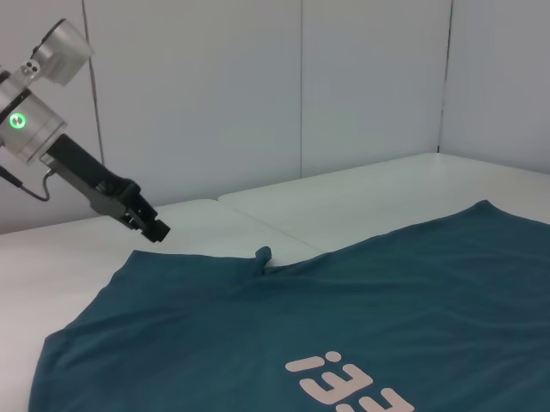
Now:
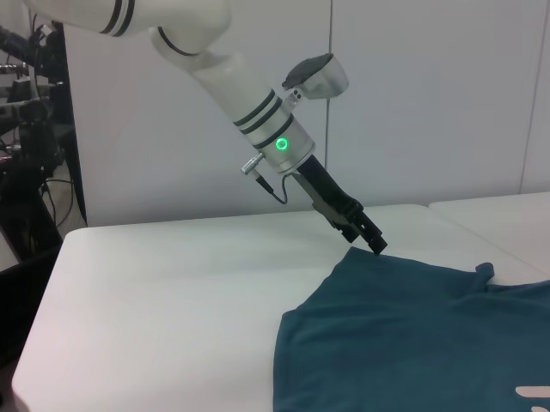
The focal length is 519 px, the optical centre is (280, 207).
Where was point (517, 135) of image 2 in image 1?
[292, 123]
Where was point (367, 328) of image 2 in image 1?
[143, 334]
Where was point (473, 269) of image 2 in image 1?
[253, 255]
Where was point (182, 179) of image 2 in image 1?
out of view
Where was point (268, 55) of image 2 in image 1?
[16, 48]
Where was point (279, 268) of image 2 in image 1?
[49, 286]
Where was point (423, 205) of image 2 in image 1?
[212, 199]
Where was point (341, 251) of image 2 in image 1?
[124, 258]
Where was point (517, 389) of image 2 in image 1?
[287, 365]
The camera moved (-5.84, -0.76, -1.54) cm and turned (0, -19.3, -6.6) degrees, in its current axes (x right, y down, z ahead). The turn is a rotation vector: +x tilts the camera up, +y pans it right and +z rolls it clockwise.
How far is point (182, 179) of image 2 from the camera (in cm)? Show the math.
Match in image 1: out of view, so can't triangulate
Depth by eye ≈ 85.7 cm
